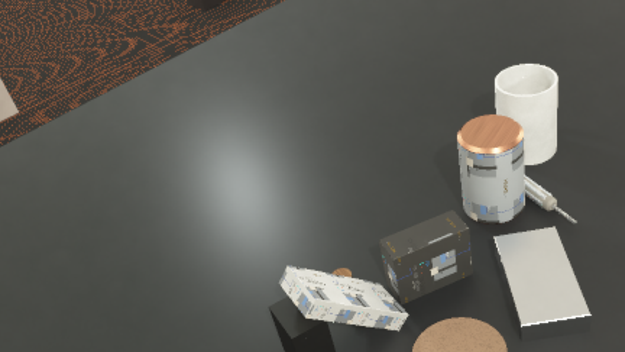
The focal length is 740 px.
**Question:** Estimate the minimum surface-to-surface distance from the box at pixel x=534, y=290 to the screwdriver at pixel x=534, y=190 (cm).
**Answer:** 3.1

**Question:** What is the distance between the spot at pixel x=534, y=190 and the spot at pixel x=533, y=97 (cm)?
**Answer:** 11.0

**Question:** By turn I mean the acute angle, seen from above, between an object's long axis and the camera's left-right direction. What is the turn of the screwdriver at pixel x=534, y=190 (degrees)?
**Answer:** 64

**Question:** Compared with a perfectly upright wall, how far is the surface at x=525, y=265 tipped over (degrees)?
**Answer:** 90

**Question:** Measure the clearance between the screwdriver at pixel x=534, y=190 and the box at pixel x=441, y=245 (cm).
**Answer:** 12.1

